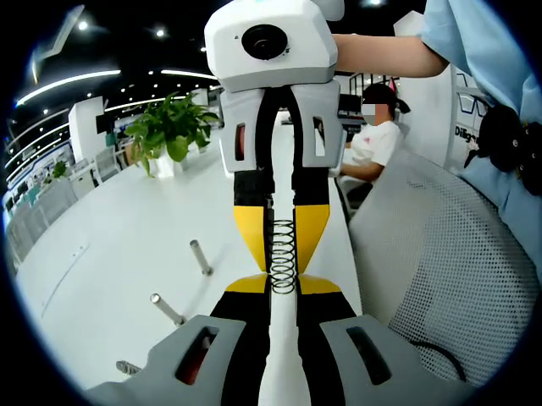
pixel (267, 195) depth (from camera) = 11.5 cm.
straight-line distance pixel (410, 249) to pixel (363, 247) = 8.5 cm.
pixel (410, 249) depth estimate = 16.1 cm.
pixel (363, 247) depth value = 24.1 cm.
